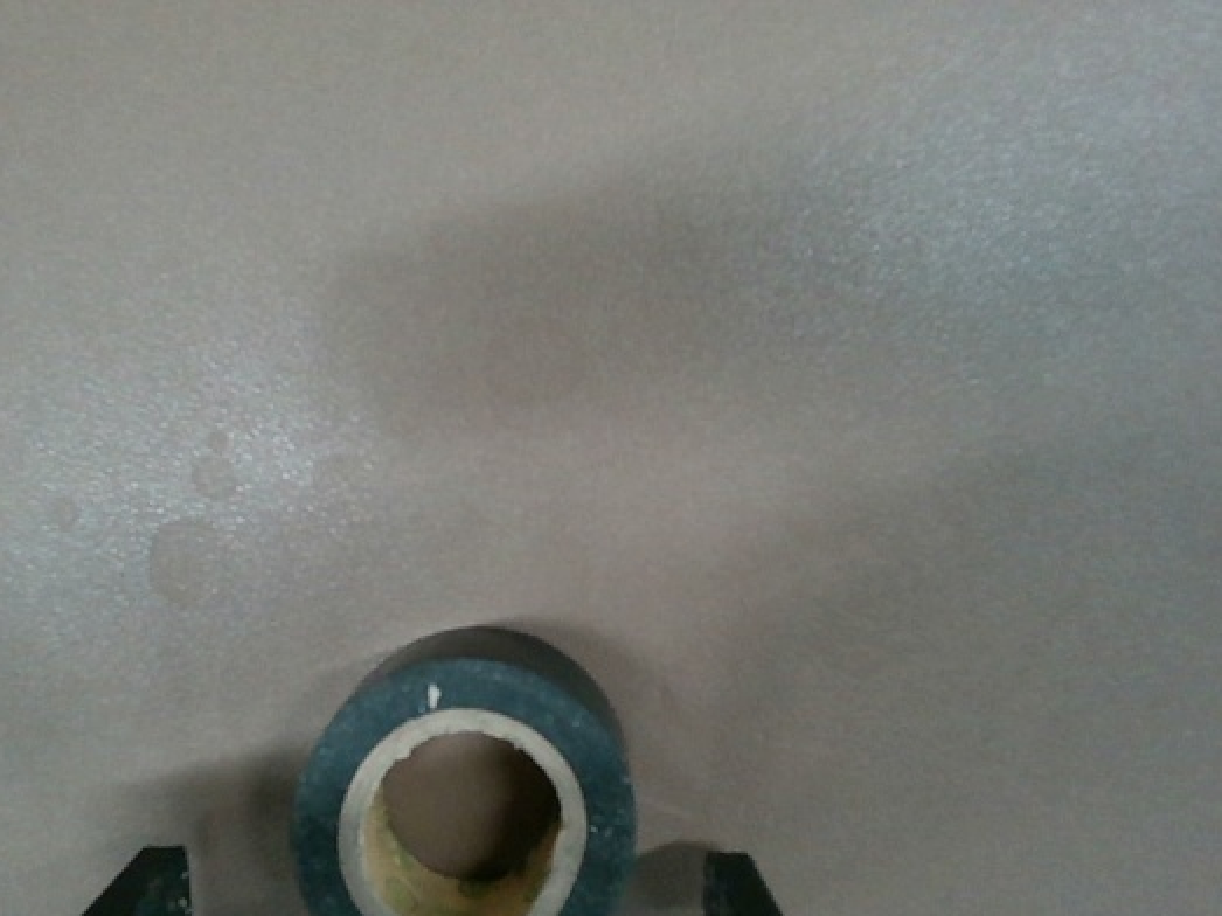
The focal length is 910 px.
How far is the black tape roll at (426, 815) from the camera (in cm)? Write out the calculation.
Actual span ≈ 4.8 cm
Edge pixels: (295, 815), (634, 815)
Apparent span = 634 − 295 = 339 px
Distance = focal length × actual span ÷ apparent span = 910 × 4.8 ÷ 339 = 12.9 cm
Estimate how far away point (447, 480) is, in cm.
13.6
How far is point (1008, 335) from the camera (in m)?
0.129
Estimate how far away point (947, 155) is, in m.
0.125
